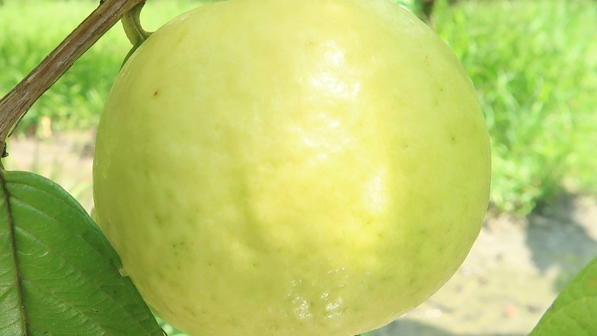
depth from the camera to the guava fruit 18.8 centimetres
